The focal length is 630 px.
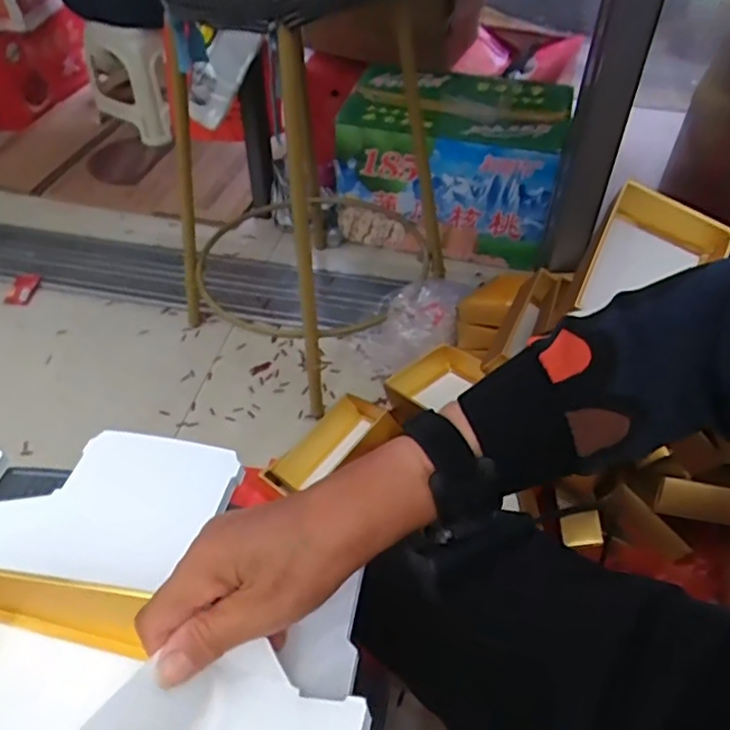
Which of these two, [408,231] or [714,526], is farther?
[408,231]

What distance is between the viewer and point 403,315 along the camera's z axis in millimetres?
1018

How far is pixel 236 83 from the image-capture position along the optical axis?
1240 mm

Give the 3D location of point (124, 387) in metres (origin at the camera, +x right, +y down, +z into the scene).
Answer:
(-0.433, 0.041, 1.140)

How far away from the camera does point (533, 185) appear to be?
1243 millimetres

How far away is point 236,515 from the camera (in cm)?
34.2

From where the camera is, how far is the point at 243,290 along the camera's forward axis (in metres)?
1.334

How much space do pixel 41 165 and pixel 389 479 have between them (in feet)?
6.386

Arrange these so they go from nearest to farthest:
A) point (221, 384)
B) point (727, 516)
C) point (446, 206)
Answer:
1. point (727, 516)
2. point (221, 384)
3. point (446, 206)

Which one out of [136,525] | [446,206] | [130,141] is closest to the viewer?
[136,525]

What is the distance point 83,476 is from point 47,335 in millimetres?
893

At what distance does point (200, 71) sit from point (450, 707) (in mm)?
1147

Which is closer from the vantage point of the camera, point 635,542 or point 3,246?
point 635,542

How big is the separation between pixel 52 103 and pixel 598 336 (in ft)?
6.790

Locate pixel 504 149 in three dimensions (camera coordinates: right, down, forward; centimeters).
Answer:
(26.6, -41.2, 120.8)

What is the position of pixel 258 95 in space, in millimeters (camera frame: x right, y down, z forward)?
(-209, -527, 1238)

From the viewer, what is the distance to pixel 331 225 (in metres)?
1.487

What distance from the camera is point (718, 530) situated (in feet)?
2.633

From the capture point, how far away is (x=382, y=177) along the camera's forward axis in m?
1.328

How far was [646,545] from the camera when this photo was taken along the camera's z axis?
2.732 ft

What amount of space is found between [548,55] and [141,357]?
132.1 cm

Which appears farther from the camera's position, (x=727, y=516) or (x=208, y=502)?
(x=727, y=516)

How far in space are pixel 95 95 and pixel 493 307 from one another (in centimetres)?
136.8
